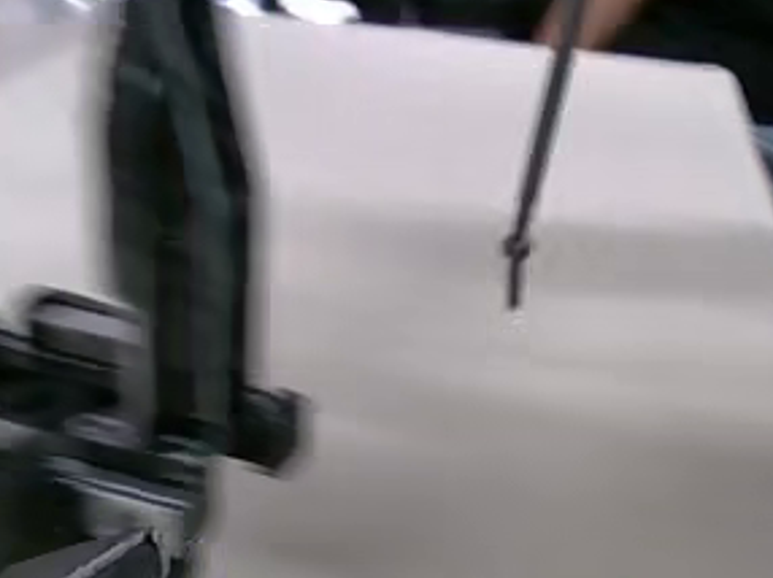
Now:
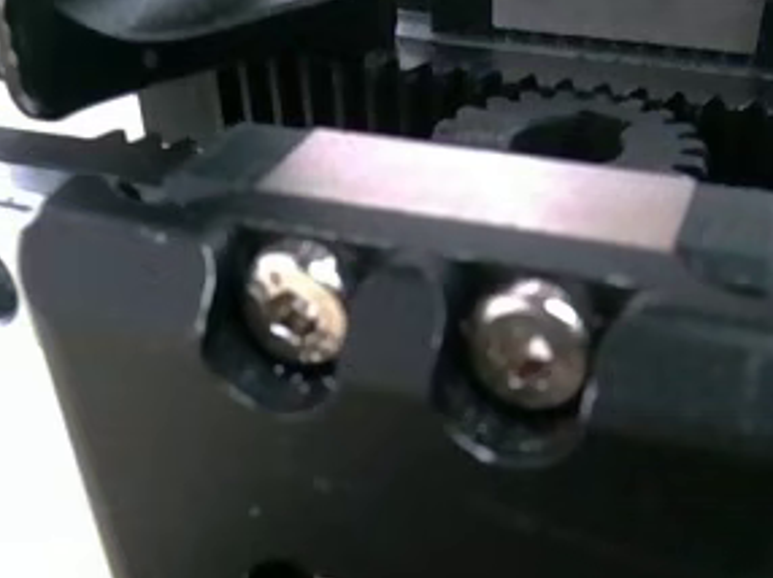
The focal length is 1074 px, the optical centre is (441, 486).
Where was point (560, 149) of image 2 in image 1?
[38, 405]
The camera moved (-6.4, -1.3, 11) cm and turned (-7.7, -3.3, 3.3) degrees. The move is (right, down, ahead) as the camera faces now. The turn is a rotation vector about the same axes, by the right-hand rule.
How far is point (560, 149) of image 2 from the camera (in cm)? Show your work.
Same point in image 1: (38, 405)
Lens distortion: small
Without the rotation = (38, 405) rotated by (7.7, 3.3, -3.3) degrees = (93, 282)
Parallax in x = 93 - 560 = -467 px
Pixels from centre = 93 - 441 = -348 px
Depth = (focal length * move right - pixels from centre * move ahead) / parallax = (1074 * (-6.4) - (-348) * 11) / (-467) = (-6873.6 - (-3828)) / (-467) = -3045.6 / (-467) = 6.5 cm
